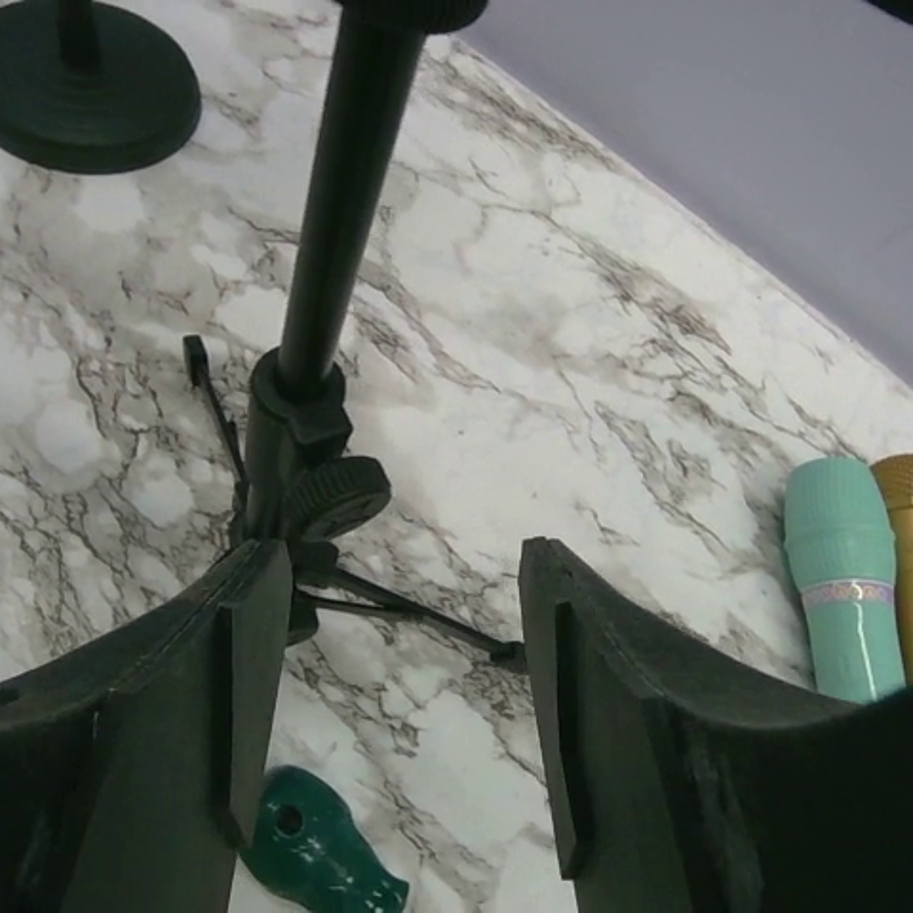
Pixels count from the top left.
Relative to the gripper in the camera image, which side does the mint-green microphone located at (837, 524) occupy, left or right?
right
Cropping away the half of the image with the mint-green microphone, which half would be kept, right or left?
left
